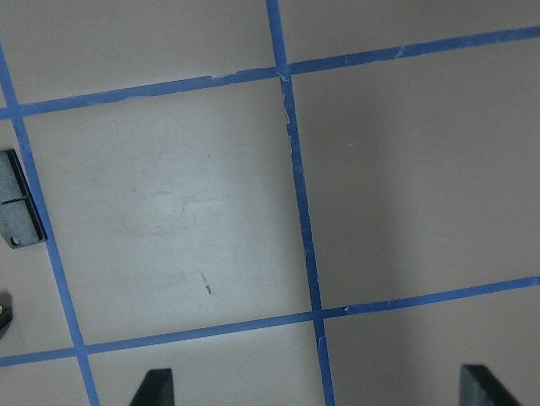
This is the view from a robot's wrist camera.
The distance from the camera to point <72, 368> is 481mm.
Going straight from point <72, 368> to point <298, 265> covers 256mm.
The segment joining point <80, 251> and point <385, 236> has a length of 295mm.
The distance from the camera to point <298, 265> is 460mm.
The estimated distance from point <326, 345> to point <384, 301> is 75mm.
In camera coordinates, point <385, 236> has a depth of 454mm.
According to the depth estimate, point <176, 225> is 448mm from the camera.
